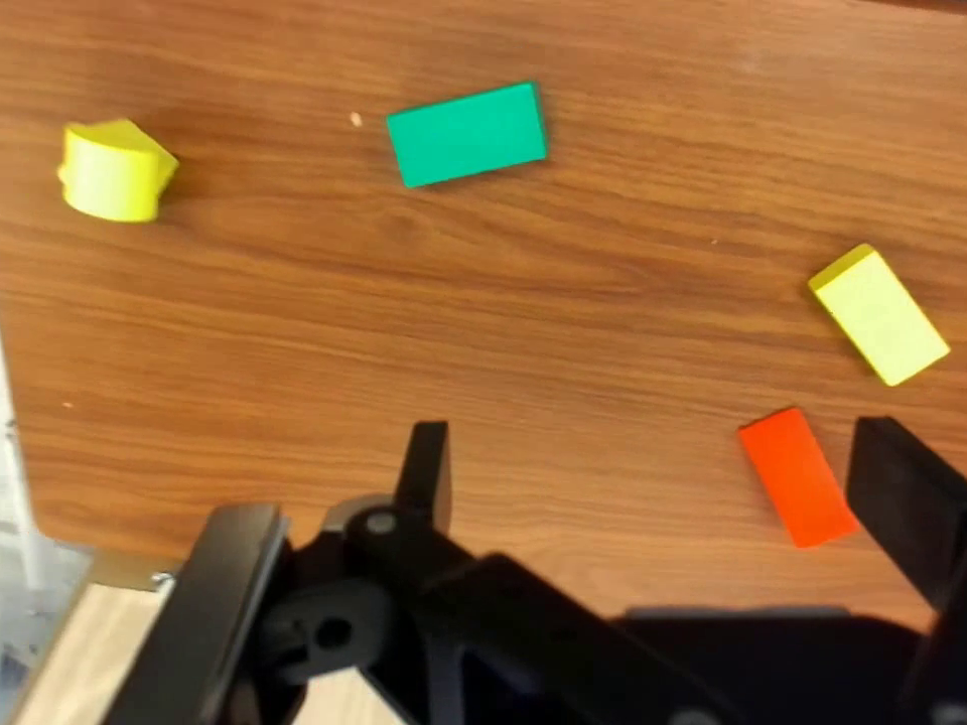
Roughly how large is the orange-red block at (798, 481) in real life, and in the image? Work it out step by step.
Real span ≈ 7.2 cm
Edge pixels: (765, 417), (829, 540)
Apparent span = sqrt((829 - 765)^2 + (540 - 417)^2) = 139 px
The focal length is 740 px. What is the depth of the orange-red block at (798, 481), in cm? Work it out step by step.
Distance = focal length * real span / apparent span = 740 * 7.2 / 139 = 38.3 cm
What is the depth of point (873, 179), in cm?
31.2
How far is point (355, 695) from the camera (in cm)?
38.8
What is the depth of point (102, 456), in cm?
41.4
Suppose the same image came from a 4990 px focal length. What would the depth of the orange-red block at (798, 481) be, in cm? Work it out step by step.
Distance = focal length * real span / apparent span = 4990 * 7.2 / 139 = 258.5 cm
